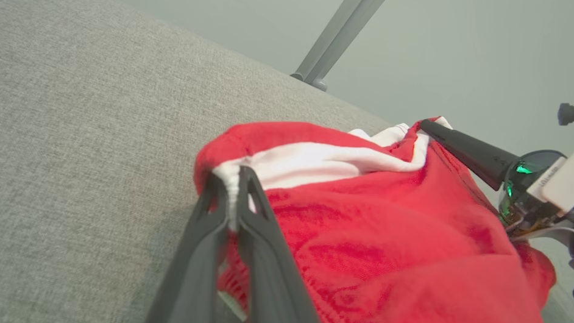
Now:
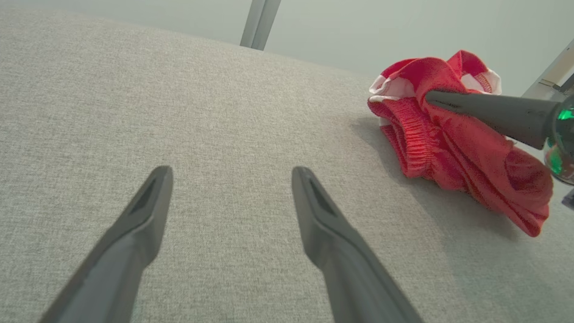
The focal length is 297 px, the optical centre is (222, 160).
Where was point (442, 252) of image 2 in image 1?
out of view
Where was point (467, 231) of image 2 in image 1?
out of view
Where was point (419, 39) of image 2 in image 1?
[501, 107]
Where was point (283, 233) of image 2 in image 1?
out of view
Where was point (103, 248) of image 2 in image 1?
on the gripper
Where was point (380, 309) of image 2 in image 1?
on the gripper
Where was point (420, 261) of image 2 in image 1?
out of view
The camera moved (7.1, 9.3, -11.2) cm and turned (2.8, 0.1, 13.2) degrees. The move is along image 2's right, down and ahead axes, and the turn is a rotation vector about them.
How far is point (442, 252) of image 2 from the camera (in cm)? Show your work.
Same point in image 1: out of view, so can't triangulate
Depth ≈ 21.1 cm
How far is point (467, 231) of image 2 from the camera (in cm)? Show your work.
Same point in image 1: out of view, so can't triangulate
Depth ≈ 23.5 cm
